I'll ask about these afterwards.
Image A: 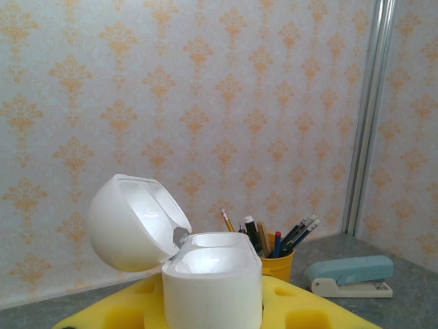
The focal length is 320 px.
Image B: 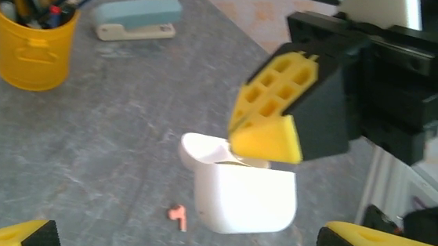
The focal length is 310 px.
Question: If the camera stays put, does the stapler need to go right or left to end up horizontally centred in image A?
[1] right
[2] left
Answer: 2

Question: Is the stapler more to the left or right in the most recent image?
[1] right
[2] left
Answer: 2

